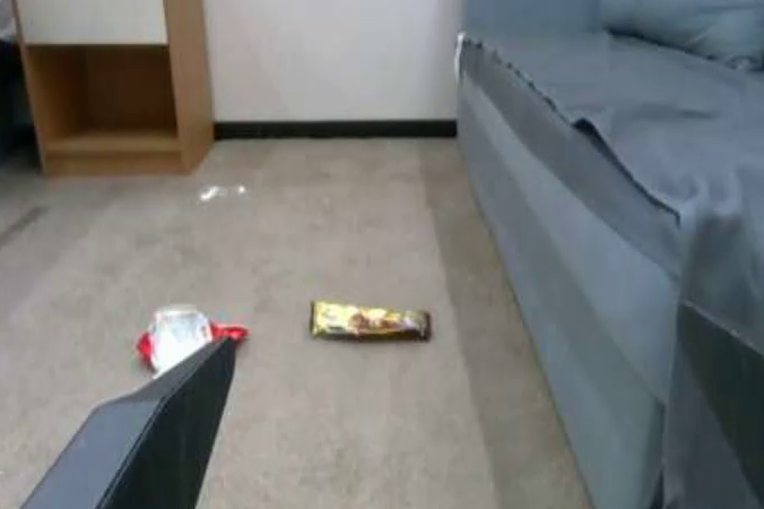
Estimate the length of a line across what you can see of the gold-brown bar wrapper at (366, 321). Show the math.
True size: about 20.0 cm
Edge pixels: (311, 319), (430, 324)
Size in the image = sqrt((430 - 311)^2 + (324 - 319)^2) = 119 px
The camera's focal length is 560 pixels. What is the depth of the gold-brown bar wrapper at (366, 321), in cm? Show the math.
Depth = focal length * true size / size in the image = 560 * 20.0 / 119 = 94.1 cm
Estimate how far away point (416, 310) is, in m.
1.005
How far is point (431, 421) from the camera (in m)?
0.768
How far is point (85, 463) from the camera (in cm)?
7.7
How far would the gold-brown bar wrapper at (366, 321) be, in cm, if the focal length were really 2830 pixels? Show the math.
Depth = focal length * true size / size in the image = 2830 * 20.0 / 119 = 475.6 cm
